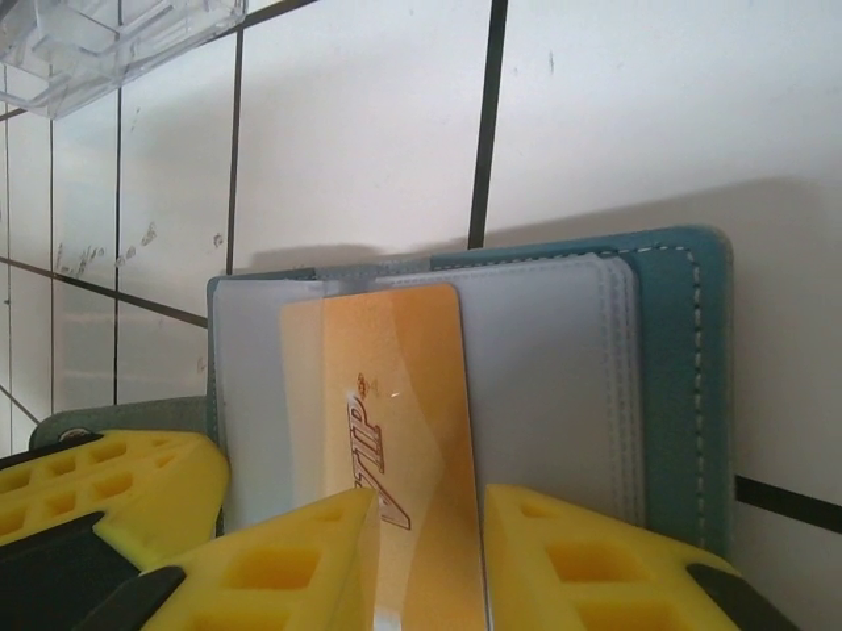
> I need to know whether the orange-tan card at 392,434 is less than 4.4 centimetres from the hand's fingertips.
Yes.
